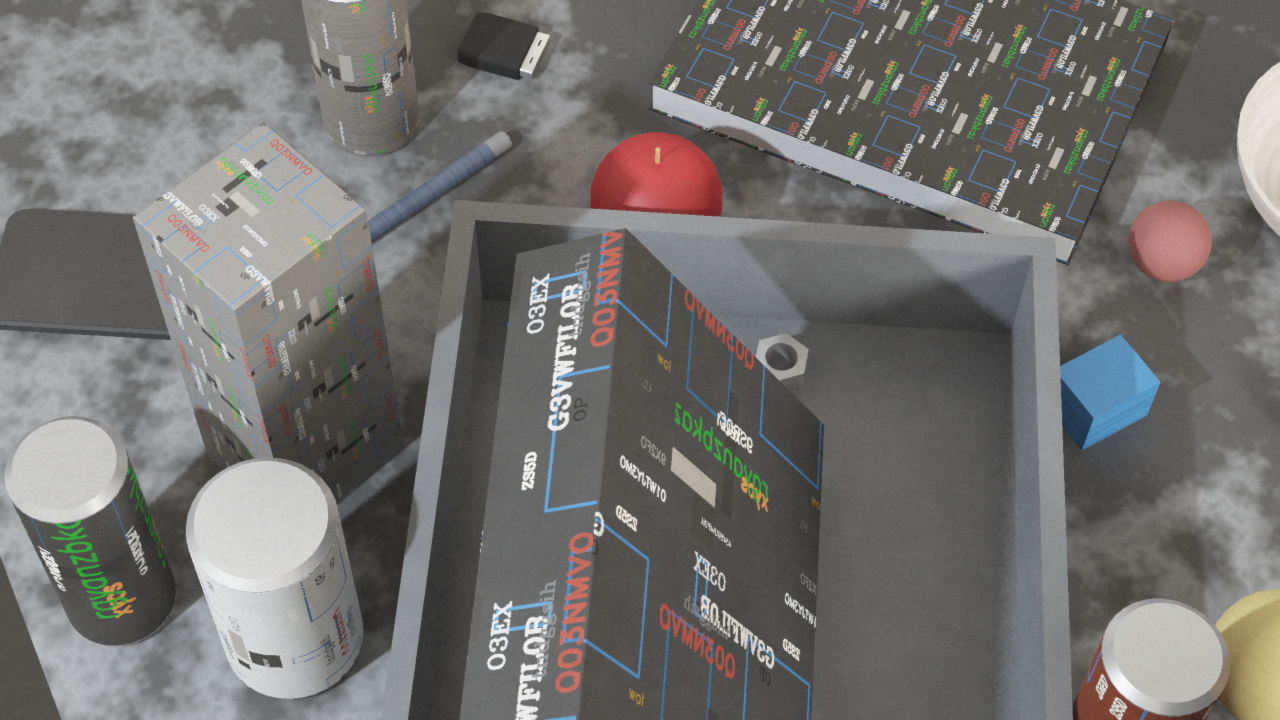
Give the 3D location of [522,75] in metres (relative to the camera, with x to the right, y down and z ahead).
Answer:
(-0.066, -0.160, 1.240)

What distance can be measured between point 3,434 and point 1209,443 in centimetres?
61.2

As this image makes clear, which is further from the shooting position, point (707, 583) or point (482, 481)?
point (482, 481)

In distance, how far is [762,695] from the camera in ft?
3.160

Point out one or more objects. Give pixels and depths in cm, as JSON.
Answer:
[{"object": "nut", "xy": [788, 352], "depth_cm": 114.0}]

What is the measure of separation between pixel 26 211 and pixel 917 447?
48.9cm

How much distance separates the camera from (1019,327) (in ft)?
3.686

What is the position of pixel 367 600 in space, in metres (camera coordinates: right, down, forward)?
(-0.132, 0.117, 1.073)

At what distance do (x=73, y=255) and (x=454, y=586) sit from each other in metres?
0.283

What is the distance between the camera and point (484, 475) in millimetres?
1107

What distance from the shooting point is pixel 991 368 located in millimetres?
1143

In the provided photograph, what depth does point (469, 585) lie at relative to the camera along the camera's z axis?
1074 millimetres

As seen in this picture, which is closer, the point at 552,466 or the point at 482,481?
the point at 552,466

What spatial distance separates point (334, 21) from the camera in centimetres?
111.7

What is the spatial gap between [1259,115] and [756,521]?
0.408m

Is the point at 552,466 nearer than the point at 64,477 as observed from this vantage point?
Yes

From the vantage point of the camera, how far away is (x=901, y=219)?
1.197 m

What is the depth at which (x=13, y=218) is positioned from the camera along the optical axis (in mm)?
1181
